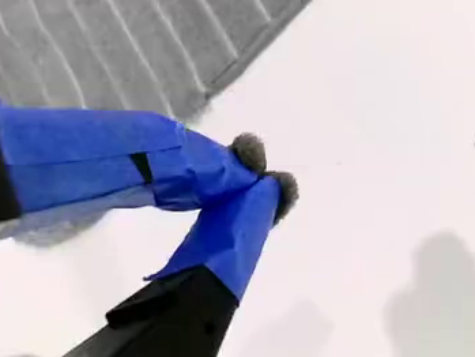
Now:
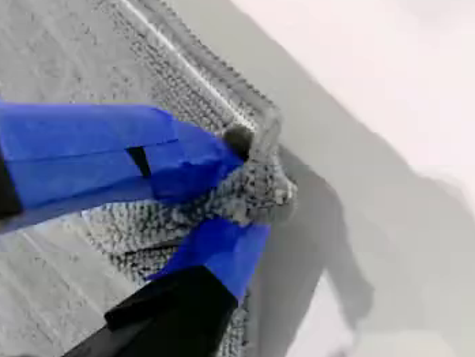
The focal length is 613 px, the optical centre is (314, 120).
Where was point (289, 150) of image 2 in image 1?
out of view
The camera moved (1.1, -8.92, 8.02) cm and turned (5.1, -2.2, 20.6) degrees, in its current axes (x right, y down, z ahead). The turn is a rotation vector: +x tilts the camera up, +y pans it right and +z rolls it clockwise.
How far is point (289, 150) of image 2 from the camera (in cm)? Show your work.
In image 1: out of view, so can't triangulate
Depth by eye ≈ 17.3 cm
